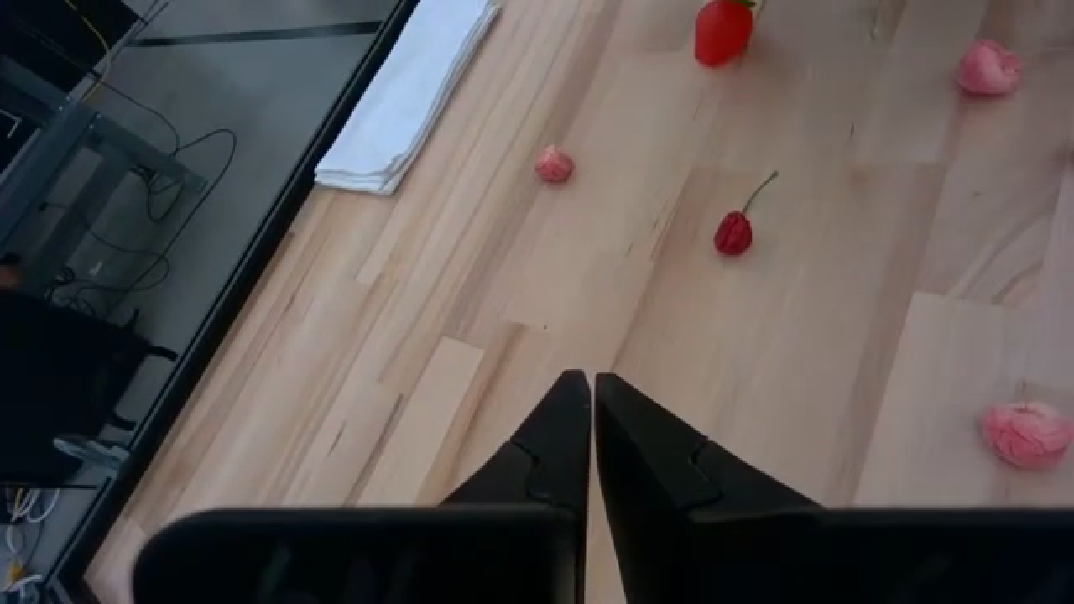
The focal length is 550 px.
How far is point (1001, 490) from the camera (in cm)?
23.5
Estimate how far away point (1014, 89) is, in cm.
30.3
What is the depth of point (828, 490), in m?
0.263
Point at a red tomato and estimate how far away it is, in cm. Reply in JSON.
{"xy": [725, 39], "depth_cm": 37.8}
